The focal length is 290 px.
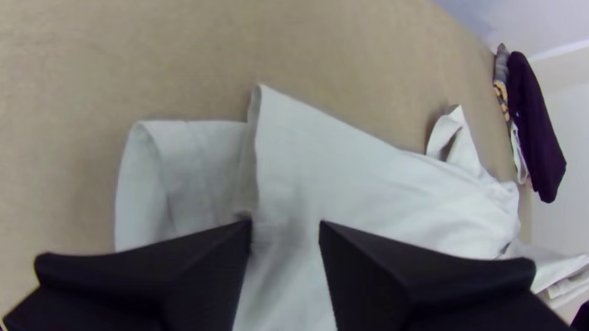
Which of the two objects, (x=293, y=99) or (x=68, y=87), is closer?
(x=68, y=87)

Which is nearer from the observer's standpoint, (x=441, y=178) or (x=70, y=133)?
(x=70, y=133)

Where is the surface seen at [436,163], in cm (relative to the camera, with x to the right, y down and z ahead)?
(11.9, 0.0, 21.9)

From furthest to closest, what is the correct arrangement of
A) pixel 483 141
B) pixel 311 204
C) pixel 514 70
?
pixel 514 70, pixel 483 141, pixel 311 204

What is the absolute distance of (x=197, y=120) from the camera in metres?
0.136

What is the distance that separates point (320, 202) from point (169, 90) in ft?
0.321

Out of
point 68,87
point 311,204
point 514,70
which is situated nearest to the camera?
point 68,87

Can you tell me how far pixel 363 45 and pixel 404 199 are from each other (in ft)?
0.413

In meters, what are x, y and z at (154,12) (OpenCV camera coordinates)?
(-0.076, -0.083, 0.126)

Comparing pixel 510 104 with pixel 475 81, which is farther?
pixel 510 104

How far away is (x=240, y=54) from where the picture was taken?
0.153 m

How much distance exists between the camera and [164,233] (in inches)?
4.74

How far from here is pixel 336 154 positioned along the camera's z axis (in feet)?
0.532

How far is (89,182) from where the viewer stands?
105 mm

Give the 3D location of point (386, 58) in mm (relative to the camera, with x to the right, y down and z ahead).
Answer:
(82, -93, 230)

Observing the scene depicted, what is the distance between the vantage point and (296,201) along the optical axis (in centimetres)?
14.5

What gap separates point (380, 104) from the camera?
21.7 cm

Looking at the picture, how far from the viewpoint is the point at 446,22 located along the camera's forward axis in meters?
0.337

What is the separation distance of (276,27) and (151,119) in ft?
0.323

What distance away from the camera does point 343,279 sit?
81mm

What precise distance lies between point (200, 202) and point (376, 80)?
16.6 cm

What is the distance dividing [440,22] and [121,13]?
14.84 inches

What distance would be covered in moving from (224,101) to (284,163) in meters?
0.046
